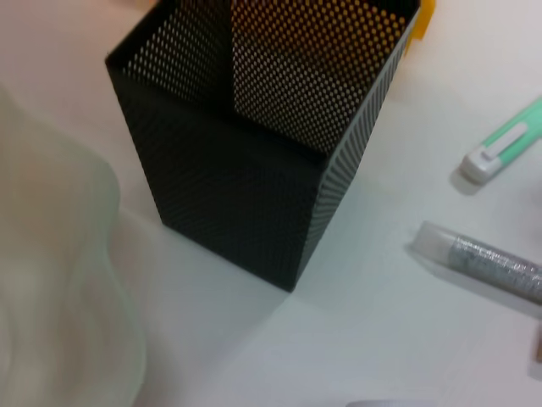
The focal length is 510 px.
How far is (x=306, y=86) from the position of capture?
0.733 ft

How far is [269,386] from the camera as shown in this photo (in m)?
0.218

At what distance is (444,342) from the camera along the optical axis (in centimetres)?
22.7

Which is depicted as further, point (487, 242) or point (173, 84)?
point (487, 242)

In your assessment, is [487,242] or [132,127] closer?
[132,127]

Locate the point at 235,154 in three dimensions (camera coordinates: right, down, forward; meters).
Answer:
(-0.009, -0.015, 0.155)

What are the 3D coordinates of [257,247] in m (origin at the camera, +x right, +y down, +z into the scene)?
(-0.003, 0.017, 0.208)

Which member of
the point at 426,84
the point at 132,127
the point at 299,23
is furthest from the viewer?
the point at 426,84

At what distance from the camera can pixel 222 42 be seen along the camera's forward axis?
214mm

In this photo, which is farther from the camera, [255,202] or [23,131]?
[23,131]

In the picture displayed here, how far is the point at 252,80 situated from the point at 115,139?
0.082 m

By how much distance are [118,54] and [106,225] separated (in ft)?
0.220

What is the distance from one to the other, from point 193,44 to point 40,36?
15.5 centimetres

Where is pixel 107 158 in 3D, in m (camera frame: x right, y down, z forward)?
(-0.080, -0.024, 0.265)

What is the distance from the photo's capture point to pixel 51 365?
216mm

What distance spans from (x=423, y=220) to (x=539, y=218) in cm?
5.7

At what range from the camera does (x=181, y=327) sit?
22.8 cm

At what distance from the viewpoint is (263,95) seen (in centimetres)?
24.3

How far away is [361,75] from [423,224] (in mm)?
83

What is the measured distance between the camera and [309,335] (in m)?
0.227

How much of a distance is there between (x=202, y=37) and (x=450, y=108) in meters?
0.151

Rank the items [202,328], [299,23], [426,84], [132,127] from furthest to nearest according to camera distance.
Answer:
[426,84], [202,328], [299,23], [132,127]

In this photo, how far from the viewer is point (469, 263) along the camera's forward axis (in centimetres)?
23.2
